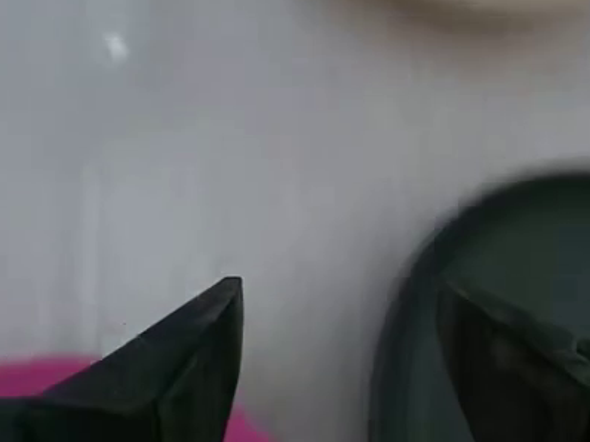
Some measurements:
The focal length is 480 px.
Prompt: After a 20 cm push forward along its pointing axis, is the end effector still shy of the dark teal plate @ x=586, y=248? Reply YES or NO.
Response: NO.

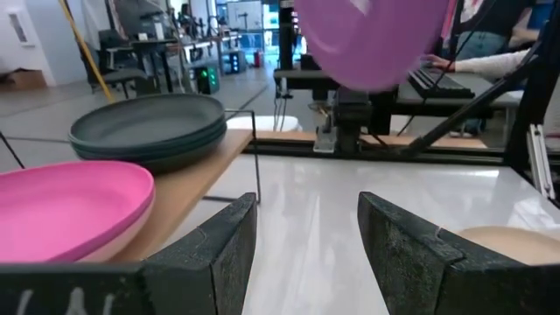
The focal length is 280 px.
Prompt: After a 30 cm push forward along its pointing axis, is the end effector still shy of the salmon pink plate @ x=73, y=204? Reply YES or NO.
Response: NO.

